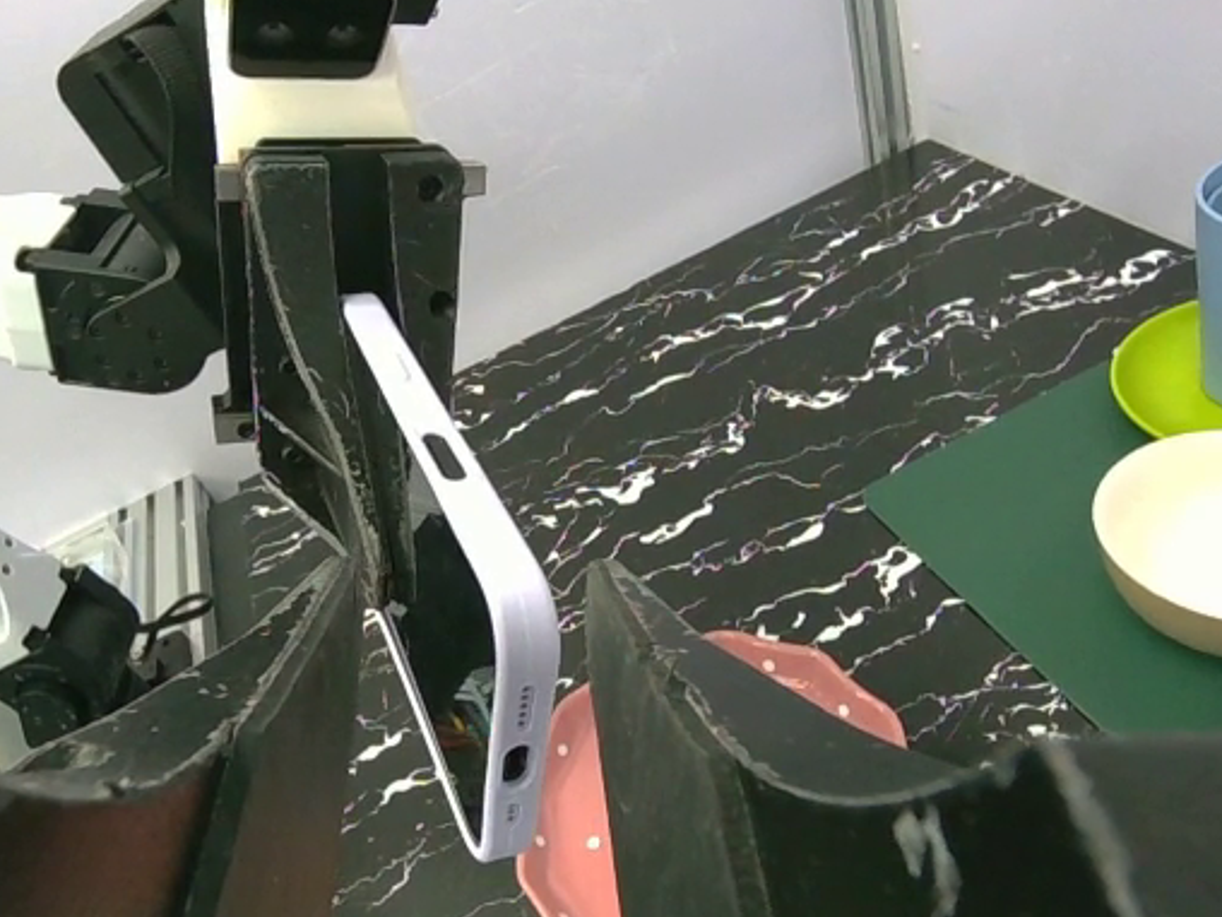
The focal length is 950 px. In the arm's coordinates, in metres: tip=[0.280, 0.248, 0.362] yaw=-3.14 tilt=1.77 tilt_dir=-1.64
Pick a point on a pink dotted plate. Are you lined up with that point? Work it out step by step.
Pink dotted plate: pixel (566, 882)
Spot straight below the gripper: (516, 663)
Offset right in the image ~ -0.072 m, after correcting for the viewing angle (in raw pixels, the point is right of the landing spot)
Offset up in the image ~ 0.127 m, after correcting for the viewing angle (in raw pixels, the point is below the landing spot)
Image right, in the arm's axes = (cos(yaw), sin(yaw)) = (cos(-3.14), sin(-3.14)) = (-1.000, -0.002)
Image up, in the arm's axes = (-sin(yaw), cos(yaw)) = (0.002, -1.000)
Move = offset right * image right + offset up * image up = -0.072 * (-1.000, -0.002) + 0.127 * (0.002, -1.000) = (0.072, -0.127) m
Target = tip + move = (0.280, 0.248) + (0.072, -0.127) = (0.352, 0.121) m
Length of the move = sqrt(0.072**2 + (-0.127)**2) = 0.146 m
Lined up (within 0.02 m)? 0.146 >= 0.02, so no
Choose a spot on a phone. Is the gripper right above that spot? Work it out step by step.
Phone: pixel (487, 737)
Spot straight below the gripper: (516, 663)
Offset right in the image ~ -0.013 m
Offset up in the image ~ 0.004 m
Image right, in the arm's axes = (cos(yaw), sin(yaw)) = (cos(-3.14), sin(-3.14)) = (-1.000, -0.002)
Image up, in the arm's axes = (-sin(yaw), cos(yaw)) = (0.002, -1.000)
Move = offset right * image right + offset up * image up = -0.013 * (-1.000, -0.002) + 0.004 * (0.002, -1.000) = (0.013, -0.004) m
Target = tip + move = (0.280, 0.248) + (0.013, -0.004) = (0.293, 0.244) m
Length of the move = sqrt(0.013**2 + (-0.004)**2) = 0.014 m
Lined up (within 0.02 m)? 0.014 < 0.02, so yes
